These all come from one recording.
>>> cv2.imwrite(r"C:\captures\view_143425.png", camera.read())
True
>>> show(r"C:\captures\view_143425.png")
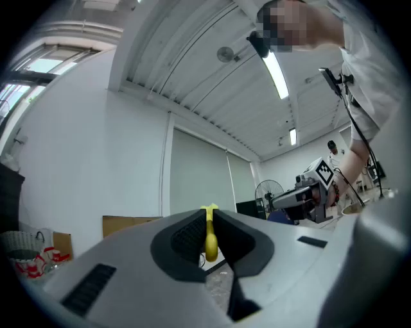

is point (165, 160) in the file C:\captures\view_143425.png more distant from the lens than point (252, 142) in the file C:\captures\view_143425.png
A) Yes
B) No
B
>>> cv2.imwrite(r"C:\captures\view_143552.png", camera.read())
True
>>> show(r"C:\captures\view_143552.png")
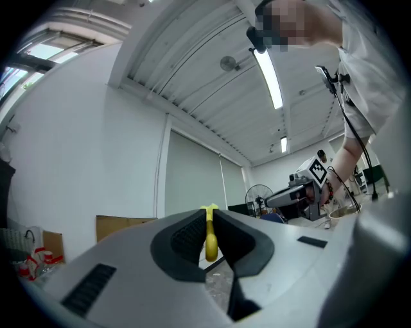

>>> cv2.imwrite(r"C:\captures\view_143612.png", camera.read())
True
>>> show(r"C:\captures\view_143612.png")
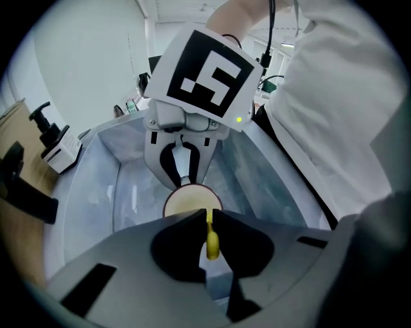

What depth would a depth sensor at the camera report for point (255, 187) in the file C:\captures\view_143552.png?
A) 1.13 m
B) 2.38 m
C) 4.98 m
B
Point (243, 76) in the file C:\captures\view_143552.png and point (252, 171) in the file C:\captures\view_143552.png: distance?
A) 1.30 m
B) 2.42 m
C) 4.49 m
C
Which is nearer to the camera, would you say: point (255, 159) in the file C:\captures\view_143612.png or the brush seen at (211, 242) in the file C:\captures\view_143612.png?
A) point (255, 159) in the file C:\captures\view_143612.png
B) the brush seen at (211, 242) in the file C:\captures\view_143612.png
B
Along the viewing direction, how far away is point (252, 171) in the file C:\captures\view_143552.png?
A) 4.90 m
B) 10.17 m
A
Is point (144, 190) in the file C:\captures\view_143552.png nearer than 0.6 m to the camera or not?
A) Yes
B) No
B
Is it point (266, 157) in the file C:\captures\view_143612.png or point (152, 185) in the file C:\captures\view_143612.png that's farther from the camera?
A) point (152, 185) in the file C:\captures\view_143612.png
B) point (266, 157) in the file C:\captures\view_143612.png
A
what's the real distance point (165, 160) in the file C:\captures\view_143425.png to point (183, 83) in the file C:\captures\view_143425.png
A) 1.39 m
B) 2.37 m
A
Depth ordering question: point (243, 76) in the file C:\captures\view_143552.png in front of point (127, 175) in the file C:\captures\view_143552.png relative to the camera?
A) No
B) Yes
A
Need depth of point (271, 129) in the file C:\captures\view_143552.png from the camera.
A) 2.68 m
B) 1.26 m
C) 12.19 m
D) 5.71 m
A
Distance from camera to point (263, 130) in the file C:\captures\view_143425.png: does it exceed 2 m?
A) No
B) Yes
B
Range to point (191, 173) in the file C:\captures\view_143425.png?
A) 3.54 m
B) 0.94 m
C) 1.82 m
C
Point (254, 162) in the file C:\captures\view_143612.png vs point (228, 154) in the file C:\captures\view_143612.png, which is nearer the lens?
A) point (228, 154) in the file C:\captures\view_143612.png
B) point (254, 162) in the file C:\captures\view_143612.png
B
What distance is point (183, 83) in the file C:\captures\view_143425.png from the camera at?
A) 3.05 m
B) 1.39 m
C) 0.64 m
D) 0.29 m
B
